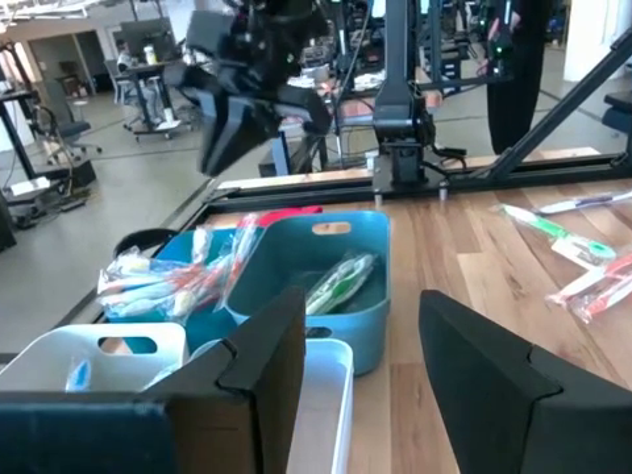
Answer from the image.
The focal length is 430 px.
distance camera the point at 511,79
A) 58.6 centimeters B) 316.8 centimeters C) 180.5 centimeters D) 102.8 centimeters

C) 180.5 centimeters

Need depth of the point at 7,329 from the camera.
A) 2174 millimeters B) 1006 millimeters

A) 2174 millimeters

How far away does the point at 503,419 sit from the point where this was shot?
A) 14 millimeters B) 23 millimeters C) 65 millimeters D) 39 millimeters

C) 65 millimeters

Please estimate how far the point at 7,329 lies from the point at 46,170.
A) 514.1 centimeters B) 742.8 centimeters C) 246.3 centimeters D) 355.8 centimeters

C) 246.3 centimeters

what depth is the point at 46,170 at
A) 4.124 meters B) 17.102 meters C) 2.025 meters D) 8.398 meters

A) 4.124 meters

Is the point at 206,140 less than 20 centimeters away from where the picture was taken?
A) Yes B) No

B) No

